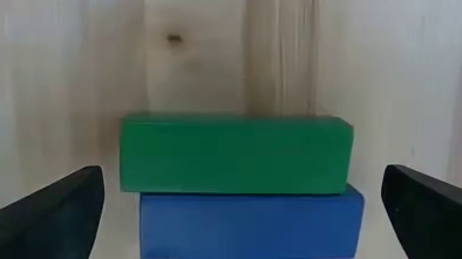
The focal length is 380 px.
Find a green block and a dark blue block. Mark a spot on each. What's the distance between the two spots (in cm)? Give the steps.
Green block: at (236, 154), depth ≈ 12.0 cm
Dark blue block: at (250, 225), depth ≈ 12.5 cm
Offset in the image plane ≈ 2.4 cm
Depth offset = 12.5 − 12.0 = 0.5 cm
Straight-line distance = √(offset in the image plane² + depth offset²) = √(2.4² + 0.5²) = 2.5 cm
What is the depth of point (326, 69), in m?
0.13
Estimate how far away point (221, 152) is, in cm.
12.0
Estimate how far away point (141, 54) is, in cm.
12.6
